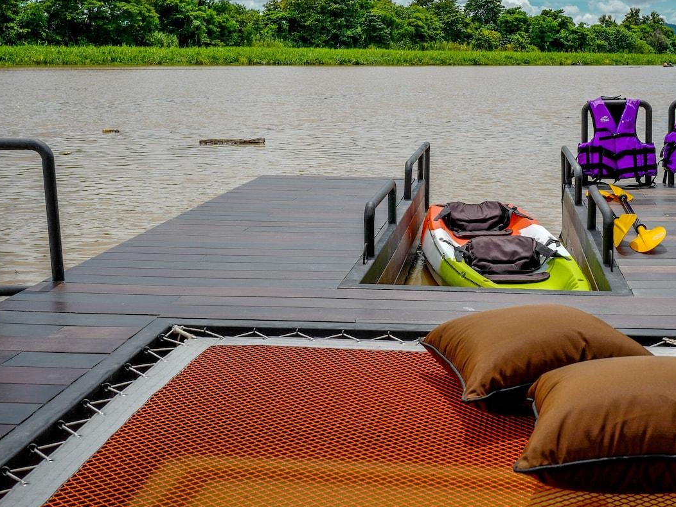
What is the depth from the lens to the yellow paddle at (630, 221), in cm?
453.1
